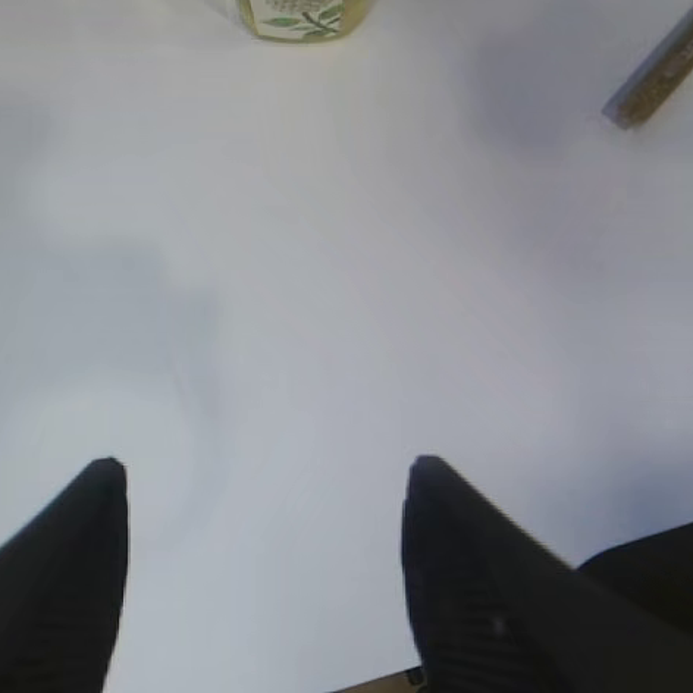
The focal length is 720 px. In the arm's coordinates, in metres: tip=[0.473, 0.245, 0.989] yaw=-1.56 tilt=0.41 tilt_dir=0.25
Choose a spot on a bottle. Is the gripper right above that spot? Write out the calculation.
Bottle: pixel (275, 13)
Going straight down, the gripper lands at: (306, 396)
Error right in the picture ≈ -0.013 m
Error up in the picture ≈ 0.168 m
Picture right, in the arm's axes = (cos(yaw), sin(yaw)) = (cos(-1.56), sin(-1.56)) = (0.011, -1.000)
Picture up, in the arm's axes = (-sin(yaw), cos(yaw)) = (1.000, 0.011)
Move = error right * picture right + error up * picture up = -0.013 * (0.011, -1.000) + 0.168 * (1.000, 0.011) = (0.168, 0.015) m
Target = tip + move = (0.473, 0.245) + (0.168, 0.015) = (0.641, 0.260) m
Length of the move = sqrt(0.168^2 + 0.015^2) = 0.169 m
Lined up (within 0.02 m)? 0.169 >= 0.02, so no
